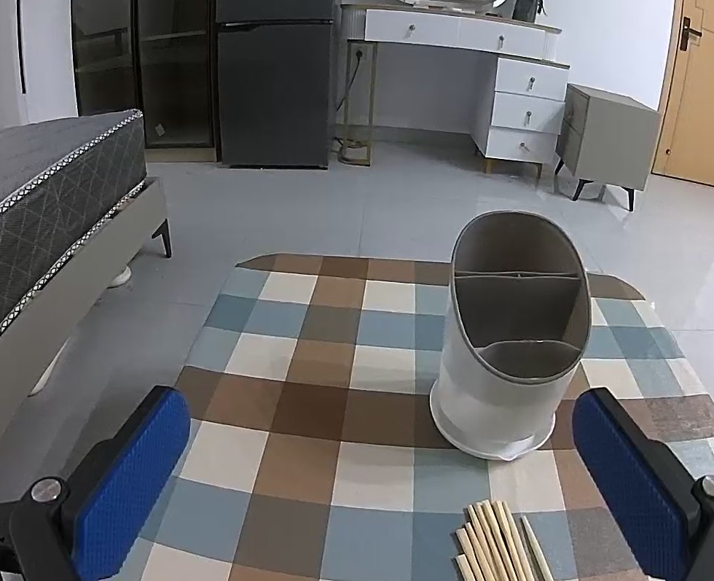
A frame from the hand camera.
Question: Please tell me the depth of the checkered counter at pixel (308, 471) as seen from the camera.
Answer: Roughly 0.35 m.

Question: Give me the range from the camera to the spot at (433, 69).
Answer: Its depth is about 2.13 m.

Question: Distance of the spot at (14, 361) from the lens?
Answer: Approximately 0.61 m.

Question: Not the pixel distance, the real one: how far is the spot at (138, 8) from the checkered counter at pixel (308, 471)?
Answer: Approximately 2.10 m.

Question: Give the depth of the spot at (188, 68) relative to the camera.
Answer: Its depth is about 1.75 m.

